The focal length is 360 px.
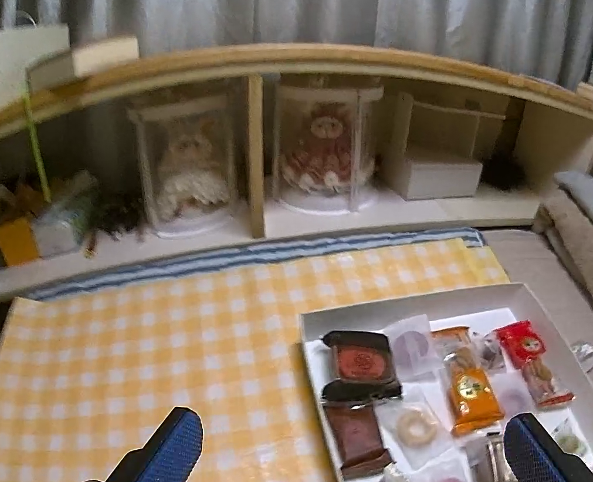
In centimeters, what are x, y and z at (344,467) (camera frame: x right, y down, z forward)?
(3.9, 20.5, 28.7)

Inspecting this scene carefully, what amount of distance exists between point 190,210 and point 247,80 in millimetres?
227

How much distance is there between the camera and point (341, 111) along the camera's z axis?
0.54 m

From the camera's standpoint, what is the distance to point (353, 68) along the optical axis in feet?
1.41

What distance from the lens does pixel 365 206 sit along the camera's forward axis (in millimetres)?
639

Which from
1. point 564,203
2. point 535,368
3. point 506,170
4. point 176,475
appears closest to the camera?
point 176,475

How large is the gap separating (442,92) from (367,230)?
37.9cm

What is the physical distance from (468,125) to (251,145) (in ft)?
1.50

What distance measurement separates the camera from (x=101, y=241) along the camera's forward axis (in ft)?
1.89

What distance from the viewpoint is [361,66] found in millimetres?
429

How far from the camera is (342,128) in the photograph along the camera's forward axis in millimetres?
591

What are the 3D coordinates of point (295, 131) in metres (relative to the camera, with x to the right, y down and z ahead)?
(-0.006, -0.183, 0.597)

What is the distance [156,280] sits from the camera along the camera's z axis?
0.48m

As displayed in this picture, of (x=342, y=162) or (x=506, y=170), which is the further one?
(x=506, y=170)

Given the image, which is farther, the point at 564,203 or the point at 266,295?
the point at 564,203

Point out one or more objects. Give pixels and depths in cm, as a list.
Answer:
- yellow checked cloth [164, 345]: 40.3 cm
- white tray [577, 376]: 32.8 cm
- dark mooncake pack [361, 366]: 36.0 cm
- red packet [525, 348]: 38.3 cm
- orange packet [472, 392]: 33.6 cm

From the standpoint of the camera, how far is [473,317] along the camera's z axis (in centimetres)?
43.7

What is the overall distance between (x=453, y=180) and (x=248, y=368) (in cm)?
51.8
